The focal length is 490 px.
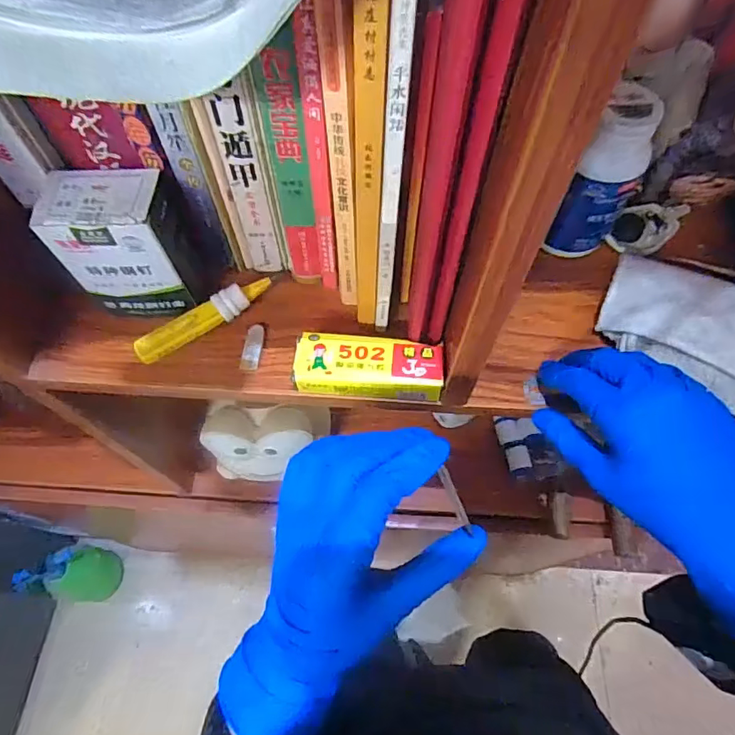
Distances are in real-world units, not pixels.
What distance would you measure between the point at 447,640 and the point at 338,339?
1.202 meters

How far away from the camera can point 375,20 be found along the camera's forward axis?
0.182 meters

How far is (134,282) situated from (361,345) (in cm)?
16.1

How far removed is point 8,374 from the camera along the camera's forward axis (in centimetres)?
34.4

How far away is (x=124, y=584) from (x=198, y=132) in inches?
54.31

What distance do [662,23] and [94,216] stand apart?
377mm

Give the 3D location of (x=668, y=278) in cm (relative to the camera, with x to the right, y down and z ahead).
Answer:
(22.4, -6.6, 36.8)

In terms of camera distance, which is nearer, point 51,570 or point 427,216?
point 427,216

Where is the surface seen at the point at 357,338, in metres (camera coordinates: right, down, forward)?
(-0.007, -0.021, 0.349)

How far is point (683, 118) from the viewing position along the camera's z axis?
1.225ft

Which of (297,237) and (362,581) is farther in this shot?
(297,237)

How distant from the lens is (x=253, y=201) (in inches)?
13.17

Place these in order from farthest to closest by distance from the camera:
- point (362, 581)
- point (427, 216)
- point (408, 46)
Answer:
point (427, 216), point (362, 581), point (408, 46)

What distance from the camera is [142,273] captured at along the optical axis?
33.3 cm

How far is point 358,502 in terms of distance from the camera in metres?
0.224

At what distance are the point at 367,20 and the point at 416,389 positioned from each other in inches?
8.21

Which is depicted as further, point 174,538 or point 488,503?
point 174,538

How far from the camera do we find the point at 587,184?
34.7cm

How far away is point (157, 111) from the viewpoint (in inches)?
10.98

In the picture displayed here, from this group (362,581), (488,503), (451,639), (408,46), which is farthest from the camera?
(451,639)

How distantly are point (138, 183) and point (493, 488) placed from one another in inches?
23.69

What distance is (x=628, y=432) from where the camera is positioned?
10.74 inches

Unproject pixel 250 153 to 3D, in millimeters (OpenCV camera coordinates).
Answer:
(-71, -130, 300)
